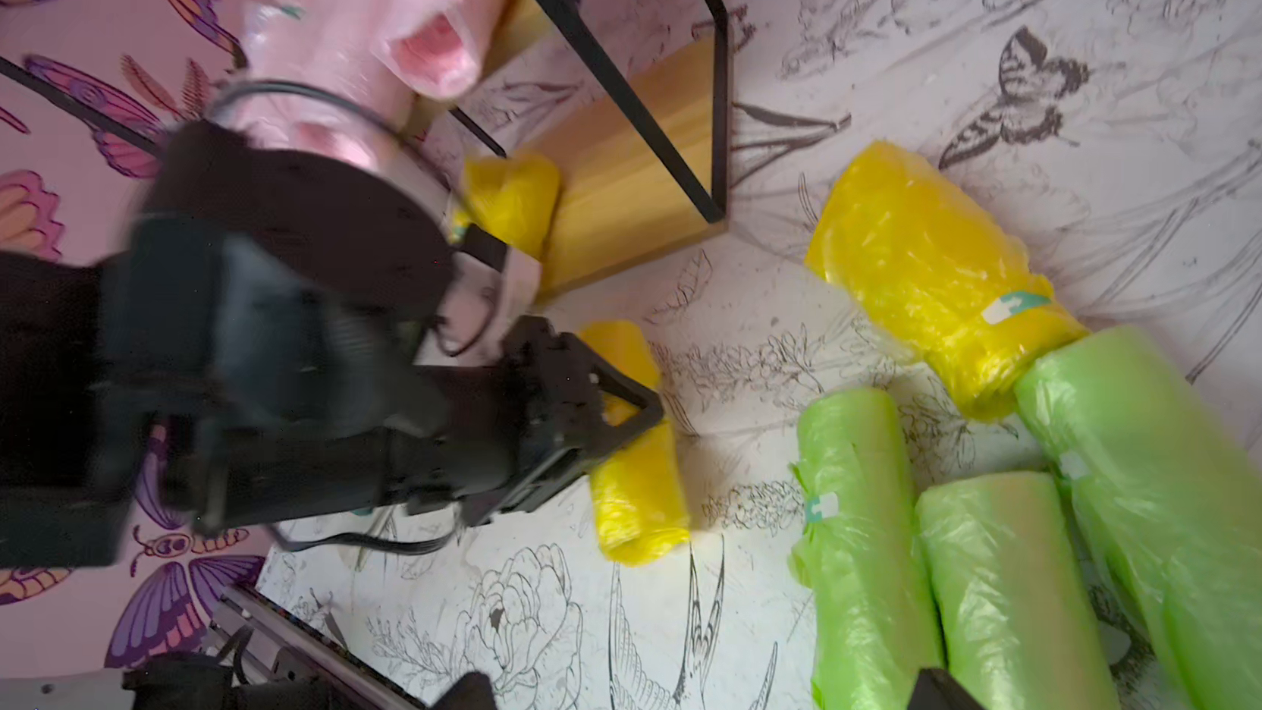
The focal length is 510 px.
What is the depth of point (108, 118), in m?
0.540
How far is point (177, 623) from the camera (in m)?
0.604
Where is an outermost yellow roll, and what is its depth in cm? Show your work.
Position in the image: (907, 243)
Endpoints: (838, 182), (1030, 364)
Span in pixels = √((1030 − 838)² + (364 − 182)²) = 265 px
Physical span ≈ 13.0 cm
Distance = focal length × physical span ÷ span in pixels = 510 × 13.0 ÷ 265 = 25.0 cm
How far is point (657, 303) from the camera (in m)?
0.392
